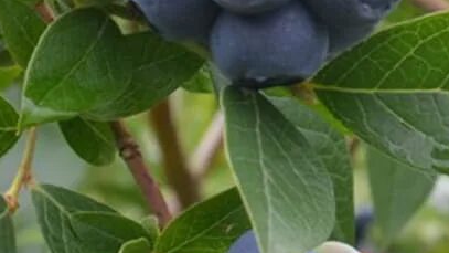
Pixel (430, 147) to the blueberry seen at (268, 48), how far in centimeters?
3.0 centimetres
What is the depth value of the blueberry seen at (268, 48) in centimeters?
29.1 centimetres
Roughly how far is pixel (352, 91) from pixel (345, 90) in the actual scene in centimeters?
0.1 centimetres
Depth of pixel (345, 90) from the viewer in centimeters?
31.2 centimetres
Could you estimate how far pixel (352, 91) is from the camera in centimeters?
31.1 centimetres
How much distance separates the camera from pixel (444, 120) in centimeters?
30.5 centimetres
